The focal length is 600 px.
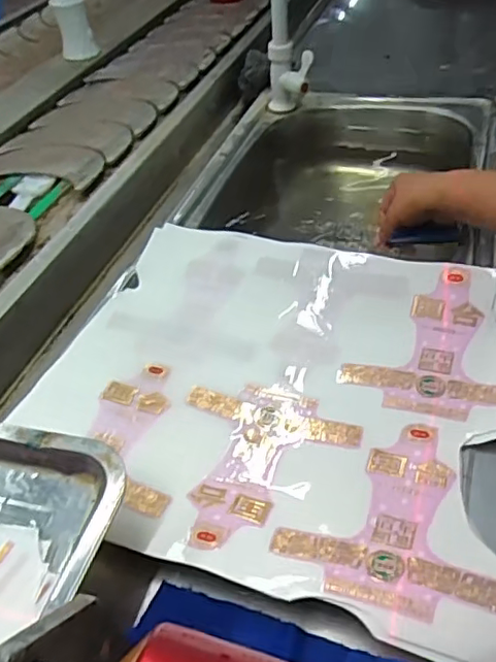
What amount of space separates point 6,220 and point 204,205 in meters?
0.225

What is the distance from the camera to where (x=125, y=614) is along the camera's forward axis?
0.364 m

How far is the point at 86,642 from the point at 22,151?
66.7 cm

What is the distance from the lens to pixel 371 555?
35.9 cm

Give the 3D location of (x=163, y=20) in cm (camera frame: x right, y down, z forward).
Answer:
(-17.2, -63.7, 125.2)

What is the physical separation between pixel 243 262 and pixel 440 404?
0.231 meters

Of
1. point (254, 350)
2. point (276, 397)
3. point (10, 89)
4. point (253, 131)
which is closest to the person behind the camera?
point (276, 397)

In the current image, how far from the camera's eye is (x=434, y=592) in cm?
33.0

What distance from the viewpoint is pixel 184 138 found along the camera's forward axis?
0.887 meters

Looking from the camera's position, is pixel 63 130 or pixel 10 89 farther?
pixel 10 89

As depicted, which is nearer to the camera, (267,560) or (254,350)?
(267,560)

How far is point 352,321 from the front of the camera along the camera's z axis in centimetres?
51.6

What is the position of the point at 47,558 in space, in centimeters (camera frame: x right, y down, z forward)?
(-11.3, 12.9, 34.5)

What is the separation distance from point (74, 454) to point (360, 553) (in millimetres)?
187

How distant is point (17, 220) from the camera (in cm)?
69.0

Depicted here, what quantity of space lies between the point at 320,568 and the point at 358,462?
3.58 inches

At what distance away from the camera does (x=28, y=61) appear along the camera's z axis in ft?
3.656

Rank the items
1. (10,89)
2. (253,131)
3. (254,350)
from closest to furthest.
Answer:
(254,350) < (253,131) < (10,89)

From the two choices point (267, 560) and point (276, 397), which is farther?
point (276, 397)

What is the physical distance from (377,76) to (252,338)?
73.3cm

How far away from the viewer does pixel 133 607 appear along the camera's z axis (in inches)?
14.45

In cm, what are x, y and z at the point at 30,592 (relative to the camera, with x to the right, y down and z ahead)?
(-11.7, 14.1, 32.8)

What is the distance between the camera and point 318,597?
1.113ft
